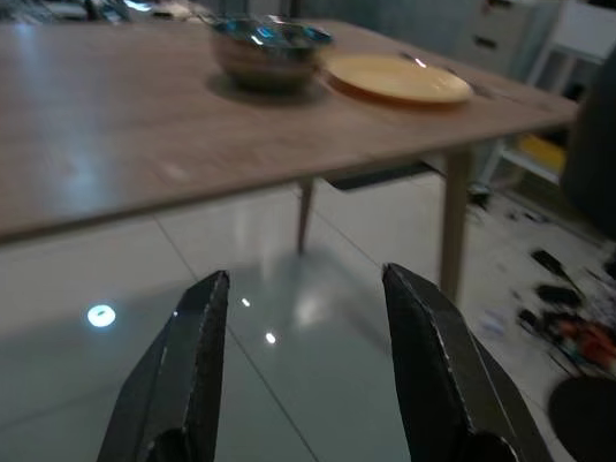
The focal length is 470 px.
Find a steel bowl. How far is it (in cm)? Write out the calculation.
Position in the image: (270, 57)
Edge pixels: (214, 53), (319, 58)
Size in pixels = √((319 - 214)² + (58 - 53)²) = 105 px
True size ≈ 12.8 cm
Distance = focal length × true size / size in pixels = 470 × 12.8 / 105 = 57.3 cm
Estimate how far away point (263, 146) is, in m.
0.444
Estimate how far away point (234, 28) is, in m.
0.630
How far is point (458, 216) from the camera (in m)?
0.816
